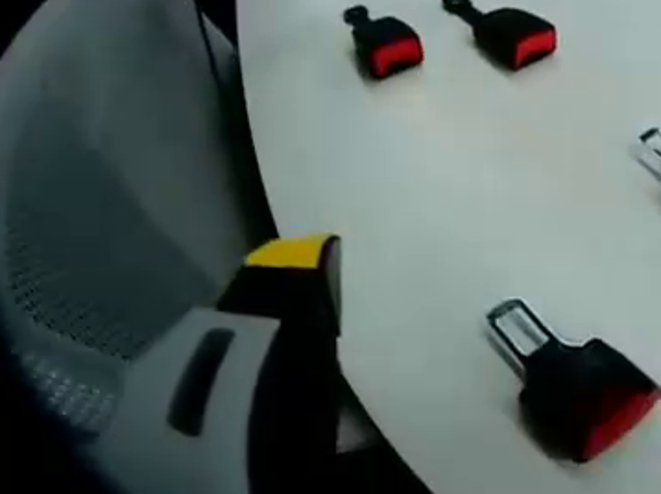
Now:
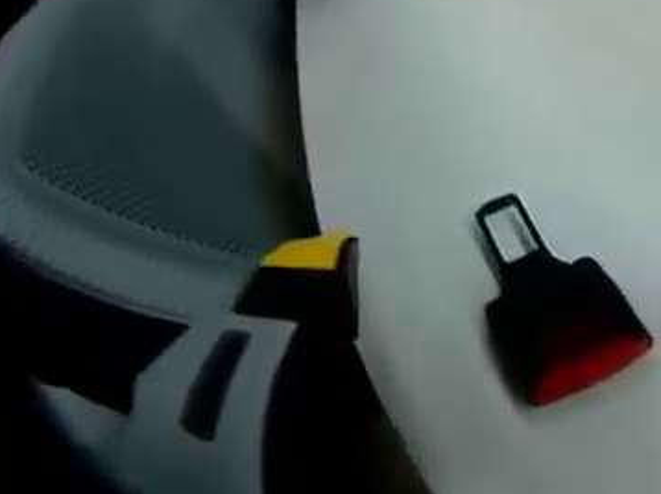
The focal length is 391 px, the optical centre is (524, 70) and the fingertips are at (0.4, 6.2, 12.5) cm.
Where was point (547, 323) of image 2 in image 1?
[581, 397]
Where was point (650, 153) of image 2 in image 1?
[620, 246]
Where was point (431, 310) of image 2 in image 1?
[465, 405]
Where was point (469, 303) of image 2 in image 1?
[501, 397]
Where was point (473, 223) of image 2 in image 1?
[486, 327]
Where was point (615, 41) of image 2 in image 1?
[570, 148]
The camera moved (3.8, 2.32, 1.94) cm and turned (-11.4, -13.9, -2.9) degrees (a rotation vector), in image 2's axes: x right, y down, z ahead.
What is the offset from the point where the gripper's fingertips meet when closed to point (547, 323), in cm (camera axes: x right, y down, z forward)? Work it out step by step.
In image 1: (581, 397)
Lens distortion: large, but it has little effect on this depth
With the camera's turn undone = (581, 397) rotated by (11.4, 13.9, 2.9) degrees = (655, 300)
Parallax in x = 655 - 547 = 108 px
Pixels from centre = 655 - 524 = 131 px
Depth = (focal length * move right - pixels from centre * move ahead) / parallax = (391 * 3.8 - 131 * 1.94) / 108 = (1485.8 - 254.14) / 108 = 1231.66 / 108 = 11.4 cm
Right of the camera ≈ 0.8 cm
Down from the camera ≈ 8.7 cm
From the fingertips = (right, down, depth) - fingertips = (0.8, 8.7, 11.4) - (0.4, 6.2, 12.5) = (0.4, 2.5, -1.1) cm
Is that point where the fingertips would close? no
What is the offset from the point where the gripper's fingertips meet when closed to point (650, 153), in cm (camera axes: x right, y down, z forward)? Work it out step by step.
In image 1: (620, 246)
Lens distortion: large, but it has little effect on this depth
With the camera's turn undone = (620, 246) rotated by (11.4, 13.9, 2.9) degrees = (711, 177)
Parallax in x = 711 - 650 = 61 px
Pixels from centre = 711 - 524 = 187 px
Depth = (focal length * move right - pixels from centre * move ahead) / parallax = (391 * 3.8 - 187 * 1.94) / 61 = (1485.8 - 362.78) / 61 = 1123.02 / 61 = 18.4 cm
Right of the camera ≈ 6.3 cm
Down from the camera ≈ 4.2 cm
From the fingertips = (right, down, depth) - fingertips = (6.3, 4.2, 18.4) - (0.4, 6.2, 12.5) = (5.9, -2.0, 5.9) cm
Is that point where the fingertips would close? no
